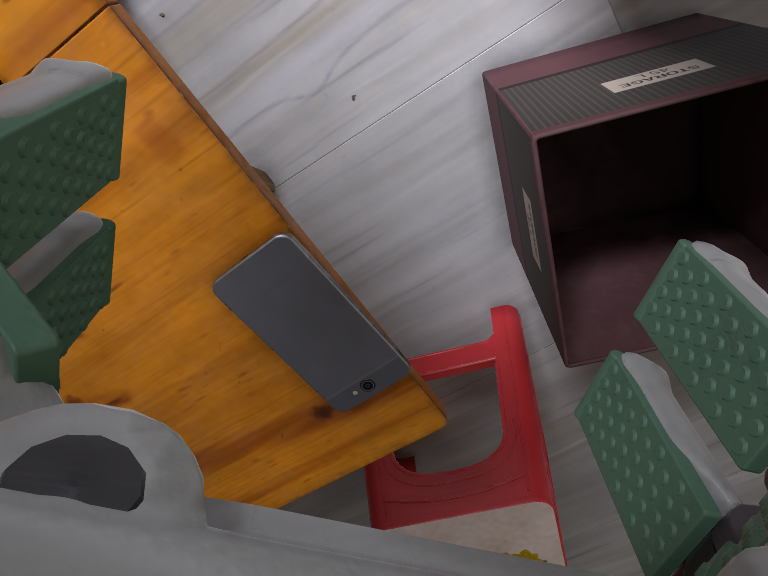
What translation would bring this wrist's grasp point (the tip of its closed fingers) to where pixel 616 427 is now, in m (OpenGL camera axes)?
(0.050, -0.034, 0.000)

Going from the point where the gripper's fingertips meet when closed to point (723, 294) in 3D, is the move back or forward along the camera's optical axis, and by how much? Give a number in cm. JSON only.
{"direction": "back", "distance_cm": 2.0}

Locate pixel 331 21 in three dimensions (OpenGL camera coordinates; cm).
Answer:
(-8.7, 43.9, -98.7)

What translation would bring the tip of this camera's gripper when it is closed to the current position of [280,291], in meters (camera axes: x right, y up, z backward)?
(-0.077, -0.007, -0.316)

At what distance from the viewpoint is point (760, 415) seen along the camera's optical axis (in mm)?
95

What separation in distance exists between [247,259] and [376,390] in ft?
0.498

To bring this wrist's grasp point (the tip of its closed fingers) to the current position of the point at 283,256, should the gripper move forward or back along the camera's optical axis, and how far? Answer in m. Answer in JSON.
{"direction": "forward", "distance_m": 0.302}

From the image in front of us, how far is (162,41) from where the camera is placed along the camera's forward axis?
1.002 meters

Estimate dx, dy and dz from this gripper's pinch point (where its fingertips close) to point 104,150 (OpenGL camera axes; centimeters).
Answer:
(-5.0, 2.0, 2.3)

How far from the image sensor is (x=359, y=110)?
1.059 metres

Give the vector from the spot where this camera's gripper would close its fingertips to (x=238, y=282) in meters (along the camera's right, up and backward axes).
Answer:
(-0.108, 0.000, -0.313)

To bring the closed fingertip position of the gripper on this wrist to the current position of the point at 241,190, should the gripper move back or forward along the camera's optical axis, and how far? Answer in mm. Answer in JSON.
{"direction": "forward", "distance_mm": 285}

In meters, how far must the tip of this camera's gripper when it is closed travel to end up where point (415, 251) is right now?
1.072

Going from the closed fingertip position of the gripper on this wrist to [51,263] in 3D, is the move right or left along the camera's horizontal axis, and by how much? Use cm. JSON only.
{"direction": "left", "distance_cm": 5.8}

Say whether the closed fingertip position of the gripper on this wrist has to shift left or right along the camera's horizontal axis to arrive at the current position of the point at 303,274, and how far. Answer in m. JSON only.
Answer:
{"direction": "left", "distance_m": 0.059}

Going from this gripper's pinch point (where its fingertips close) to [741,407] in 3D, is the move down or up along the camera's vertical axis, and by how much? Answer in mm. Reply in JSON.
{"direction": "down", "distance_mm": 24}

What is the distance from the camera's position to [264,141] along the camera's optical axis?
3.564 feet

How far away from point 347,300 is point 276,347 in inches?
2.81

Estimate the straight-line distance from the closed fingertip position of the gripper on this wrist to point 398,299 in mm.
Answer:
1124

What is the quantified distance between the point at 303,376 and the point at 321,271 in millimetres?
98
